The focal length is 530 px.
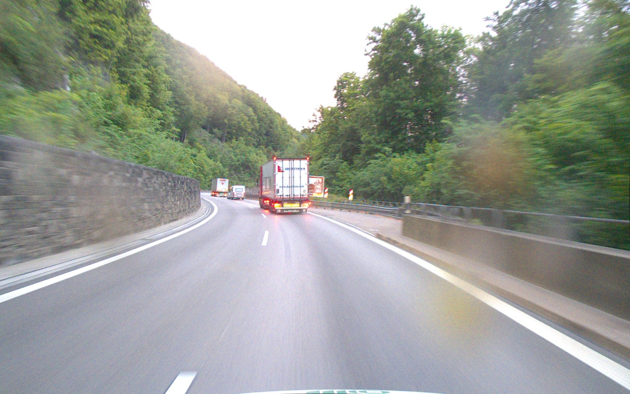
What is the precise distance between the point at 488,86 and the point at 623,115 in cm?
4999

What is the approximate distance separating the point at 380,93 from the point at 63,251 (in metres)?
58.7

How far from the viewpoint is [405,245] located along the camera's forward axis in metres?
15.0

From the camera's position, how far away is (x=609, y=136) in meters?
16.5

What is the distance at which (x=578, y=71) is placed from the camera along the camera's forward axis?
14.4 metres

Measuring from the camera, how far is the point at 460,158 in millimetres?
32438

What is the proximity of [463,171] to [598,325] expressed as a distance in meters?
28.1

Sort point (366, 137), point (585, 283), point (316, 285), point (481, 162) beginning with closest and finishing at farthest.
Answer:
1. point (585, 283)
2. point (316, 285)
3. point (481, 162)
4. point (366, 137)

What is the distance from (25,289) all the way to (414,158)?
184 feet

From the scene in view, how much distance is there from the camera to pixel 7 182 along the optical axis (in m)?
10.9

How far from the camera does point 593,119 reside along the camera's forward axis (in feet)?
58.3

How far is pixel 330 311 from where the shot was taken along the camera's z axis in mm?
6952

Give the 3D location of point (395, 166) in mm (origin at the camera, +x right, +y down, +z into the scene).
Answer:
(7737, -2683, 54676)

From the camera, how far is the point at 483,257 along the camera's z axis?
11.0 metres

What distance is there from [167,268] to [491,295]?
21.6 ft

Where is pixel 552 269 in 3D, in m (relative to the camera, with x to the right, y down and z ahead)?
(3.53, 1.09, 8.05)

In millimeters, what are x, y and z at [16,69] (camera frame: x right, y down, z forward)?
(-12090, -4695, 21082)

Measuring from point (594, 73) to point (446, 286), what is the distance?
9.24 meters

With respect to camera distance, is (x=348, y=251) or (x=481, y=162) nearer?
(x=348, y=251)

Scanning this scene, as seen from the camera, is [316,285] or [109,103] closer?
[316,285]

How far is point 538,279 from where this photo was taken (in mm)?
8500

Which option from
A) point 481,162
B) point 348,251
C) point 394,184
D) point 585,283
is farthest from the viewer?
point 394,184
